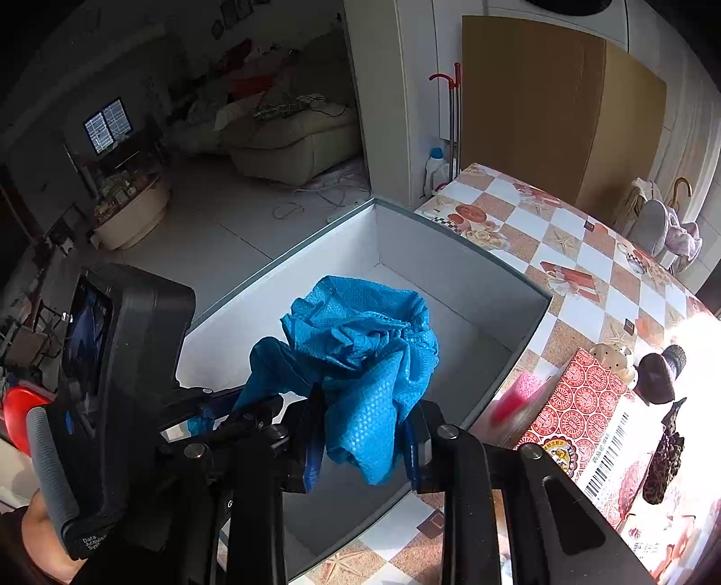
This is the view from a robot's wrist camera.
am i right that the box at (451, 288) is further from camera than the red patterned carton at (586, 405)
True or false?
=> True
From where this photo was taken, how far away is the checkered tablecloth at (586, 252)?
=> 33.2 cm
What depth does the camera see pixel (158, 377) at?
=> 6.6 cm
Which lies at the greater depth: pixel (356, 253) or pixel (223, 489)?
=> Pixel (356, 253)
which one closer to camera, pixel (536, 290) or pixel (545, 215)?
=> Pixel (536, 290)
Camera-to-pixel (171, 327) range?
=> 6.8 cm
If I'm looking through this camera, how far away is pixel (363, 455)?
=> 8.0 cm
